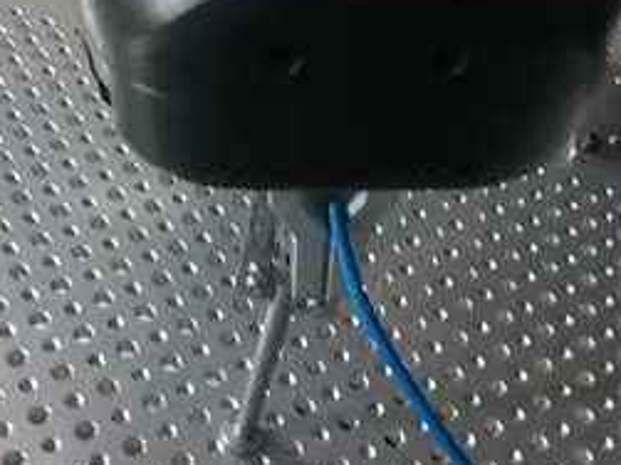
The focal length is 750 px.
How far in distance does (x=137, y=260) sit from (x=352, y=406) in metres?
0.120

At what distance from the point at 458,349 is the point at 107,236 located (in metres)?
0.174

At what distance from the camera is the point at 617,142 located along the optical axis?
460mm

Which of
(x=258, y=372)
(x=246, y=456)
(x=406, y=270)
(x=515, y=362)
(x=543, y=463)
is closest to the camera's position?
(x=258, y=372)

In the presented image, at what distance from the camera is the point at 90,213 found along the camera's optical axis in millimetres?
362

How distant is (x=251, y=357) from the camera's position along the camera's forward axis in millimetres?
329

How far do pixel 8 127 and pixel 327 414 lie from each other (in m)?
0.222

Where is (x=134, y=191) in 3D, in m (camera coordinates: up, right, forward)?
(0.021, -0.089, 0.376)

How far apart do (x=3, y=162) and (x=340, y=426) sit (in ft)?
0.704

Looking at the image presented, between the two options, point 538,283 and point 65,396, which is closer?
point 65,396

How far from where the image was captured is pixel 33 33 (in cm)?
43.5

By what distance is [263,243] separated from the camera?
0.208 metres

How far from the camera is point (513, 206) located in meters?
0.417

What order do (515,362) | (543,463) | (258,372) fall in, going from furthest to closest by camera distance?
(515,362) > (543,463) > (258,372)

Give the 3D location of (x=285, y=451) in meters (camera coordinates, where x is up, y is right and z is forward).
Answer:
(-0.090, -0.010, 0.307)

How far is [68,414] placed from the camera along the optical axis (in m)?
0.297

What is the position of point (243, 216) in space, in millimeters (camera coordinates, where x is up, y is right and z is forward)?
(8, -34, 378)

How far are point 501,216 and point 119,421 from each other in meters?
0.227

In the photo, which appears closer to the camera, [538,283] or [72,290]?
[72,290]

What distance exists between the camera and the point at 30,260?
339 millimetres

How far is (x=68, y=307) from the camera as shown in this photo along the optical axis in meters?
0.330

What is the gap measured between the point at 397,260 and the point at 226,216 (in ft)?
0.290

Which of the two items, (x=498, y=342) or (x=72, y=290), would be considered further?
(x=498, y=342)
